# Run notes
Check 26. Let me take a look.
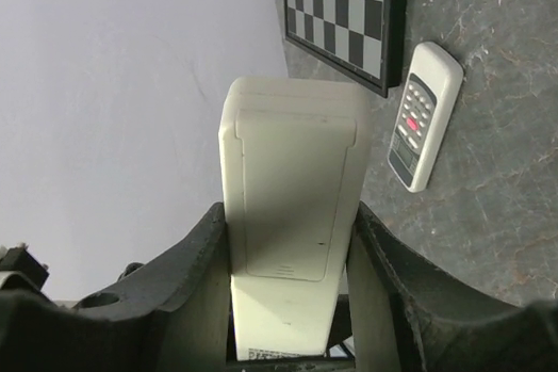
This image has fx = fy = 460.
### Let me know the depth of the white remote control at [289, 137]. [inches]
4.2 in

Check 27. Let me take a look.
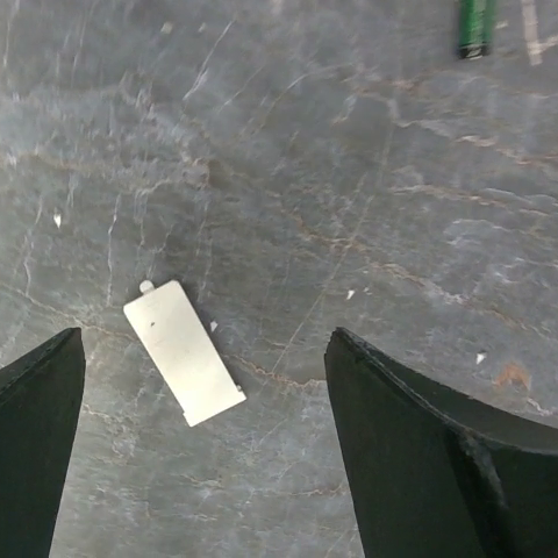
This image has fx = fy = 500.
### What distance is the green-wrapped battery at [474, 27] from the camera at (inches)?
6.9 in

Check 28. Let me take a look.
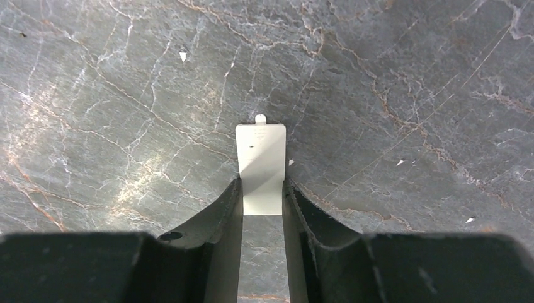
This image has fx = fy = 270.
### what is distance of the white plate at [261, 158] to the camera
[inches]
5.5 in

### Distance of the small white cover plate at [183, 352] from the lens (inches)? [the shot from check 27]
7.9 in

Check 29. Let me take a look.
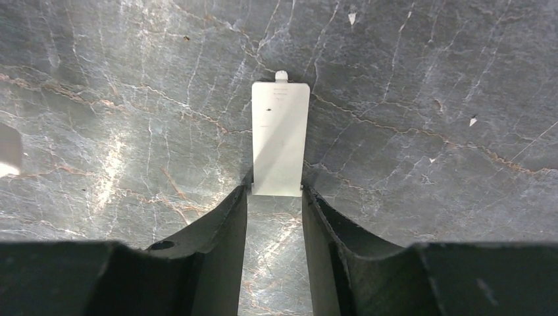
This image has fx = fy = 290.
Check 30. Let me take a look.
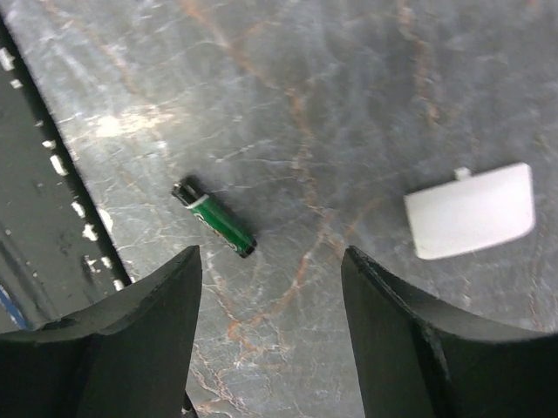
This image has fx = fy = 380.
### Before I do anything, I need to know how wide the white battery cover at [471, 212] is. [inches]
2.0 in

